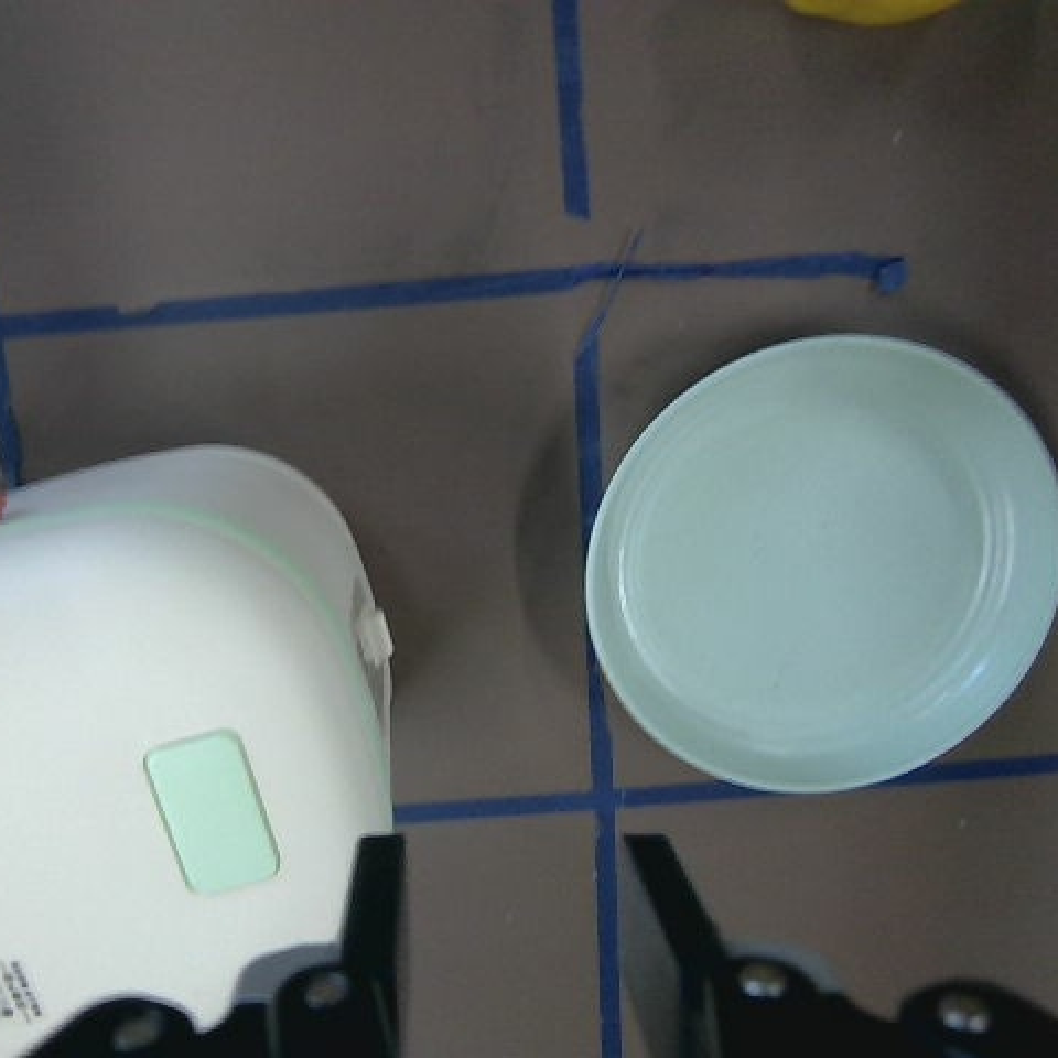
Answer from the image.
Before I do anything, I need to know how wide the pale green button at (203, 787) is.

~2.5 cm.

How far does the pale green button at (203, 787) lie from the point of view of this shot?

~26.5 cm.

